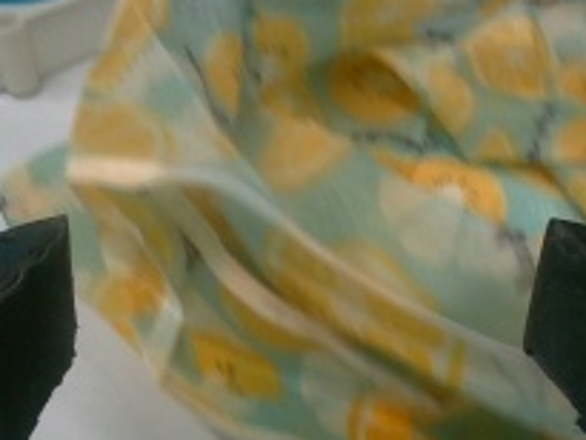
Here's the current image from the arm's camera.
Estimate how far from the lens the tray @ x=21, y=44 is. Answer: Maybe 0.279 m.
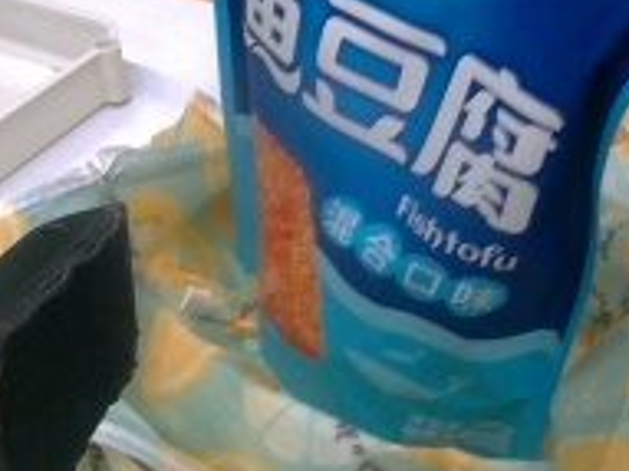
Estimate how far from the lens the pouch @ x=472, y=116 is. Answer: Maybe 0.166 m.
